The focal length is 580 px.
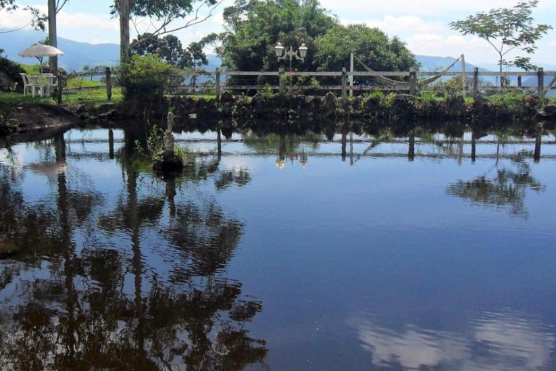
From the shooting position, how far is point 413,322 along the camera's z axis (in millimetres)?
4862

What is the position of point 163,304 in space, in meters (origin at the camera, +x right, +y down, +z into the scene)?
(-1.01, 1.04, 5.16)

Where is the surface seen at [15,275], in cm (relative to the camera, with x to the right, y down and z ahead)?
(-262, 89, 585)

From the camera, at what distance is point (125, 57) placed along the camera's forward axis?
23766 millimetres

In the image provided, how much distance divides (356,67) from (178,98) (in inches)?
345

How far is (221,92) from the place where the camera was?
2509 centimetres

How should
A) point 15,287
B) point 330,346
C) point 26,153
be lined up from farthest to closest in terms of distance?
1. point 26,153
2. point 15,287
3. point 330,346

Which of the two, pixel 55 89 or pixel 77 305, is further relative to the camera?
pixel 55 89

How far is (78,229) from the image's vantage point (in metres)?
7.43

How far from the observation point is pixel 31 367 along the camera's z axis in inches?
163

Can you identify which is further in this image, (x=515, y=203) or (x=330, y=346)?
(x=515, y=203)

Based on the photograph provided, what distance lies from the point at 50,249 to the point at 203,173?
201 inches

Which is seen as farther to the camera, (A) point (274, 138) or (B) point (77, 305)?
(A) point (274, 138)

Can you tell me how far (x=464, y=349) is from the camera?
175 inches

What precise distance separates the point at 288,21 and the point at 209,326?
27.1 m

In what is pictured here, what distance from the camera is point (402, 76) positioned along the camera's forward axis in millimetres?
24760

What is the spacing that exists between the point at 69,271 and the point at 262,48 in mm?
24974

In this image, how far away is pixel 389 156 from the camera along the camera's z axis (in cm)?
1393

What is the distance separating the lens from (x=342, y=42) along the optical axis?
2800 centimetres

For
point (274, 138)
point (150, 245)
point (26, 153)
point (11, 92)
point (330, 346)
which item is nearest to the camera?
point (330, 346)

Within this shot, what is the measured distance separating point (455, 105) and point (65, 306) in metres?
20.2

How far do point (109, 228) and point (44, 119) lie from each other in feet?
44.1

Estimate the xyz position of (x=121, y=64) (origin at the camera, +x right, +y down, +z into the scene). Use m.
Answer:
(-6.25, -4.82, 23.03)
